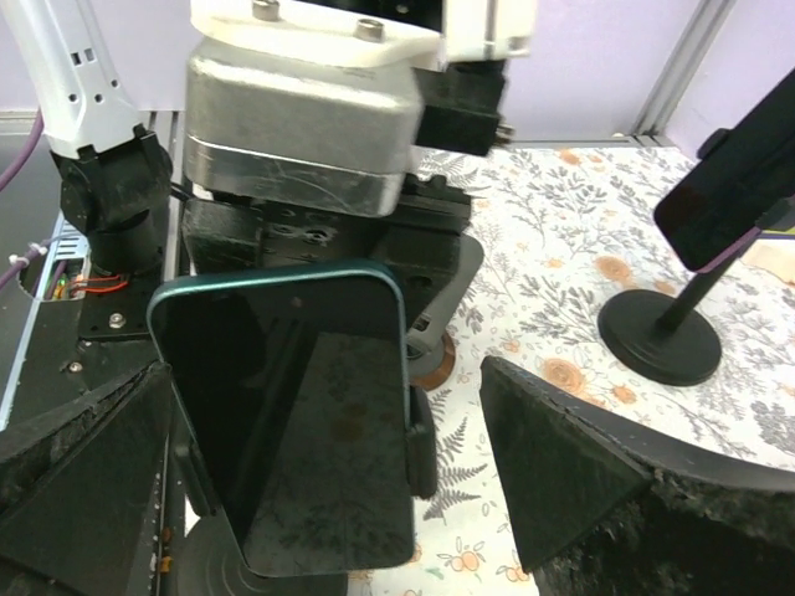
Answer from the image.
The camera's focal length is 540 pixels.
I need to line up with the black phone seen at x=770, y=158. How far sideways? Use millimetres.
Right: 292 mm.
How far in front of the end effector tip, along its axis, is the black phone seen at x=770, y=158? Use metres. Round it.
0.22 m.
